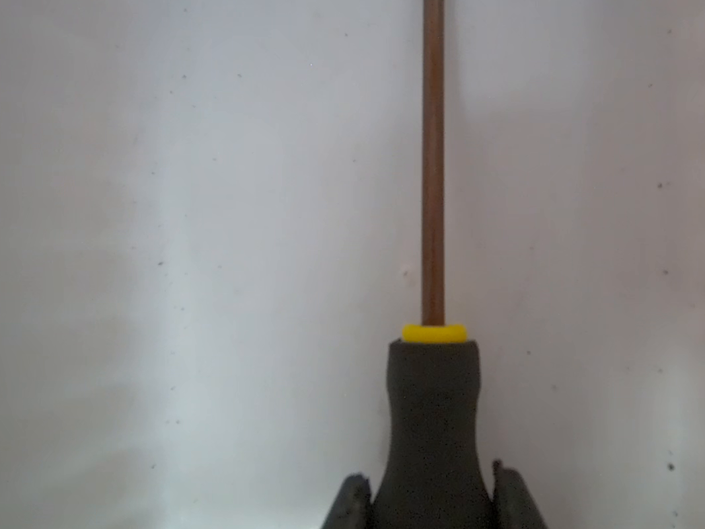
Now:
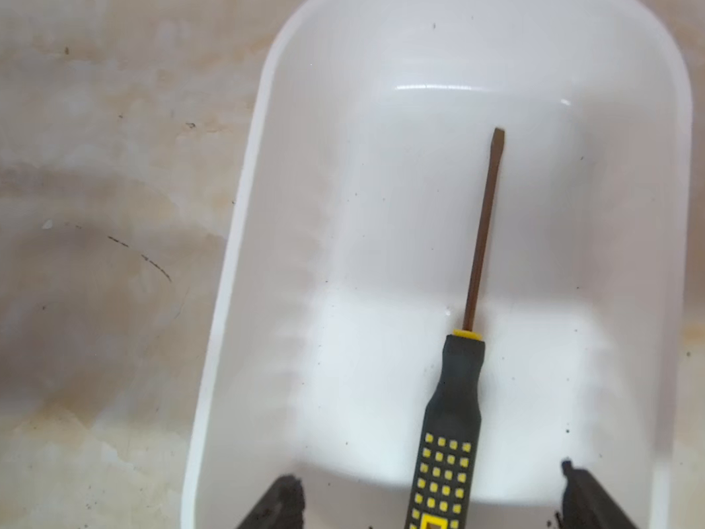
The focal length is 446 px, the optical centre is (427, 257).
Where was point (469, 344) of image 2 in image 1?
[452, 343]
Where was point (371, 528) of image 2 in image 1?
out of view
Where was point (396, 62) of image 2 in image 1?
out of view
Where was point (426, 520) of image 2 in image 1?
out of view
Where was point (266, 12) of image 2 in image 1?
out of view
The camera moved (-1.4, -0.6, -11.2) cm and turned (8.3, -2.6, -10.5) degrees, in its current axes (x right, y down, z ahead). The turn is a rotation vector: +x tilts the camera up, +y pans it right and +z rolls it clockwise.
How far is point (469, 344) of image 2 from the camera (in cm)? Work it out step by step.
Match in image 1: (452, 343)
Lens distortion: small
Without the rotation = (452, 343) rotated by (-8.3, 2.6, 10.5) degrees = (451, 418)
Parallax in y = 418 − 344 = 74 px
Pixels from centre = 418 − 257 = 161 px
Depth = (focal length × move down − pixels from centre × move ahead) / parallax = (446 × (-0.6) − 161 × (-11.2)) / 74 = (-267.6 − (-1803.2)) / 74 = 1535.6 / 74 = 20.8 cm
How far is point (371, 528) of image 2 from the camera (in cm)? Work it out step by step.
Match in image 1: out of view, so can't triangulate
Depth ≈ 21.2 cm
